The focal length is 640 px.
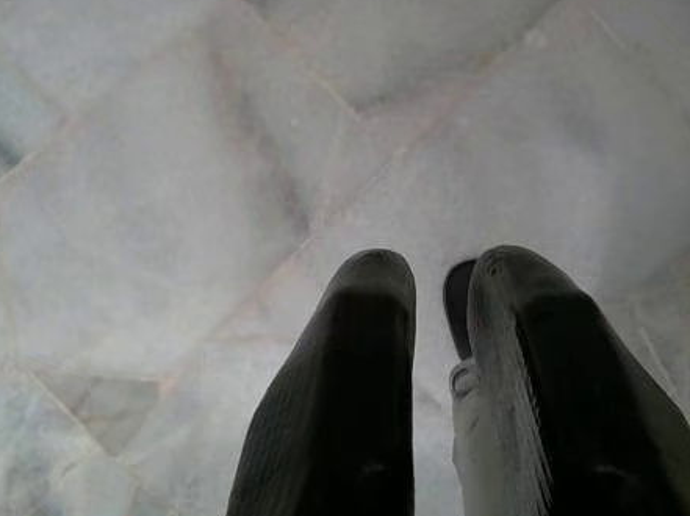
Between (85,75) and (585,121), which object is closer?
(585,121)

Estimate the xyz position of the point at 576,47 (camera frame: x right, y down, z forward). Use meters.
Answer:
(0.238, -0.217, 0.622)

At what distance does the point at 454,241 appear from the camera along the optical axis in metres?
0.654

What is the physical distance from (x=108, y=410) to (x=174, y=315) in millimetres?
132

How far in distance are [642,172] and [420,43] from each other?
10.47 inches

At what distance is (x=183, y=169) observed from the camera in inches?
27.68

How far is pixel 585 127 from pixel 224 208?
0.391 metres

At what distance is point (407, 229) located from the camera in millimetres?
661

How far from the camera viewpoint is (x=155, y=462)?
72.4cm

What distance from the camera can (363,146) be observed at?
2.184 feet

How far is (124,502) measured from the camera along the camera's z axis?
73.3 cm

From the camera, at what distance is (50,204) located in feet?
2.404

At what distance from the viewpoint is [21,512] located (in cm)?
75.7

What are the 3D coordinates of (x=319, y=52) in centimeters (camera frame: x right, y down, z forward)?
(-2.6, -22.0, 67.0)

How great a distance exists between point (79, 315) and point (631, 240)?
23.70 inches

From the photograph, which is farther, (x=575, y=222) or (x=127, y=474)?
(x=127, y=474)

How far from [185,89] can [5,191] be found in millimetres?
240

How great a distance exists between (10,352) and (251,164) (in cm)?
35.0

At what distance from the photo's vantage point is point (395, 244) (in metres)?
0.665

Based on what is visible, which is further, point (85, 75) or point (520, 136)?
point (85, 75)

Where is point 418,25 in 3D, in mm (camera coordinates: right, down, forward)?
(77, -245, 650)
